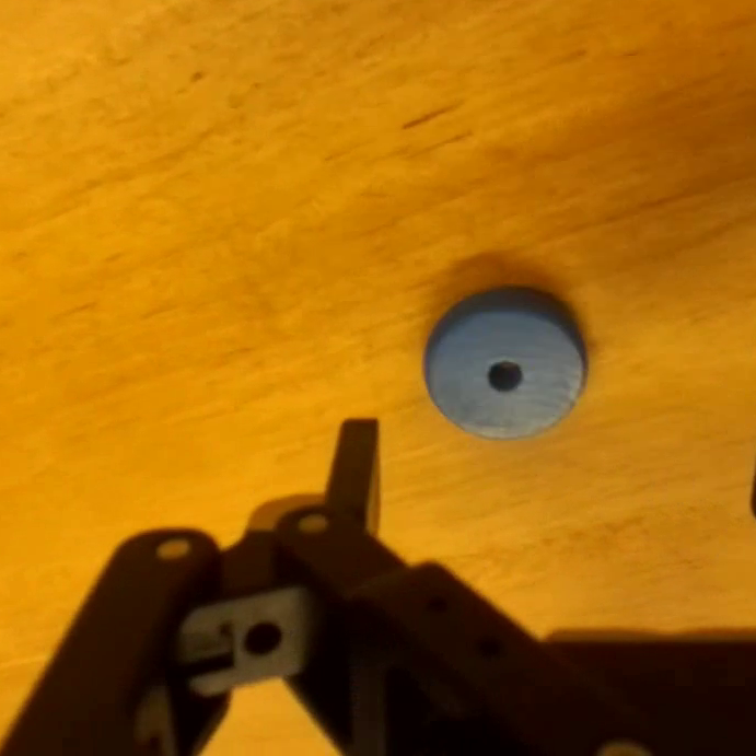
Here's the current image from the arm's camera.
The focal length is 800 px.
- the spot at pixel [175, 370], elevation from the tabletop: 0.000 metres
